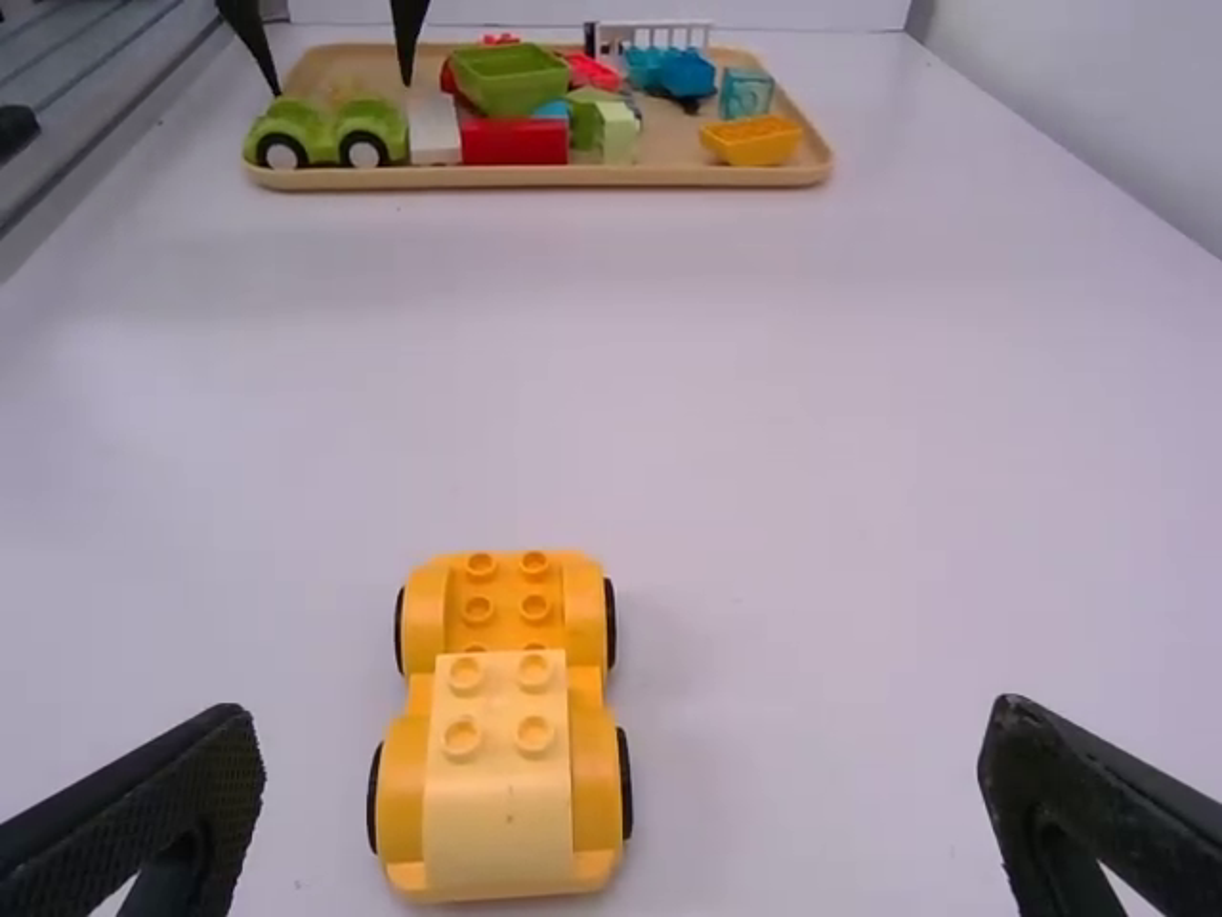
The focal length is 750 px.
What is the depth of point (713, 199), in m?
0.46
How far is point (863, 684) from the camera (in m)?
0.23
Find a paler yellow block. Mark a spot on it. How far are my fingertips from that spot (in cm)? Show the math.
Where the fingertips would meet: pixel (618, 742), depth ≈ 9.5 cm
Paler yellow block: pixel (499, 778), depth ≈ 16.3 cm
Ahead = object depth - fingertip depth = 16.3 - 9.5 = 6.8 cm
Right of the fingertips ≈ -2.6 cm
Down from the fingertips ≈ 3.3 cm
Straight-line distance = sqrt(ahead^2 + right^2 + down^2) = sqrt(6.8^2 + (-2.6)^2 + 3.3^2) = 8.0 cm
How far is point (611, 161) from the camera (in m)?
0.48
